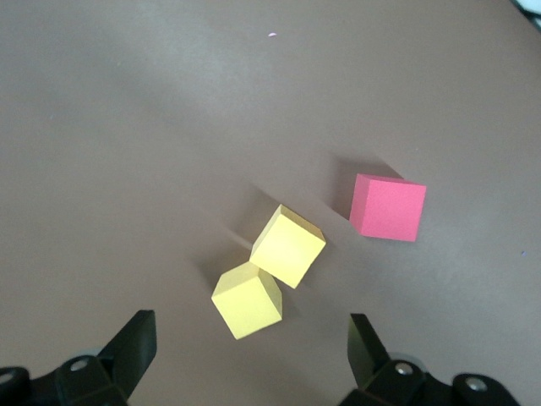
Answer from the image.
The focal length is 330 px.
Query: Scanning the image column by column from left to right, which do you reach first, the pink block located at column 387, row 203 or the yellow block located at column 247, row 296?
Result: the yellow block
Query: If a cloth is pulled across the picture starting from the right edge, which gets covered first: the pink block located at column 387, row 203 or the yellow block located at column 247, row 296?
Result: the pink block
